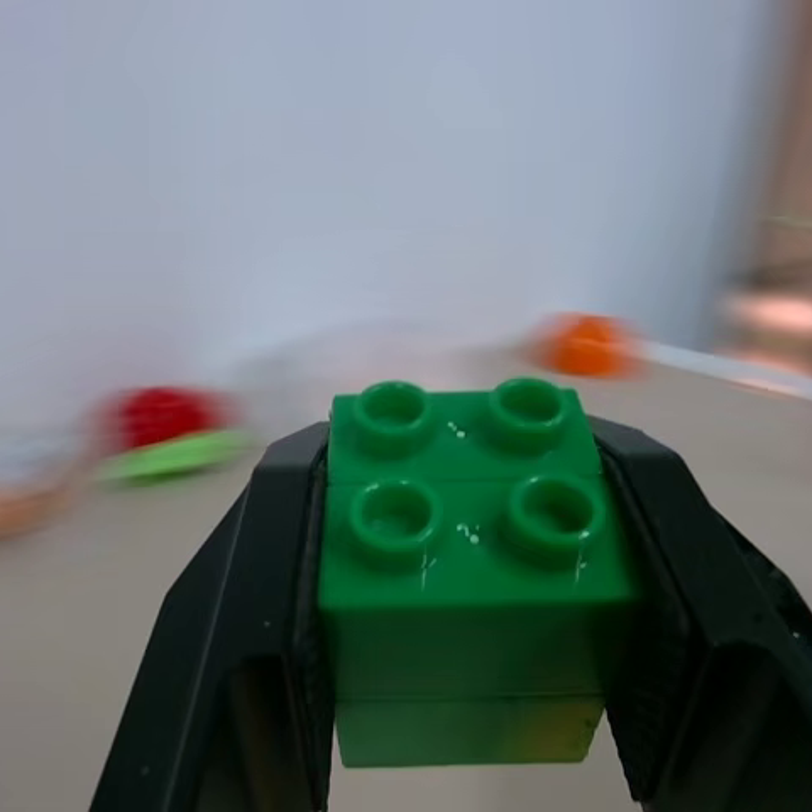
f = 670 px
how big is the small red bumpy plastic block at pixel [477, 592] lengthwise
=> 4.7 cm
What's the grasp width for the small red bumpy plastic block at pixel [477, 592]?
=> 3.1 cm
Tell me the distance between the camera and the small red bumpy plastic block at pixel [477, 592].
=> 6.4 cm
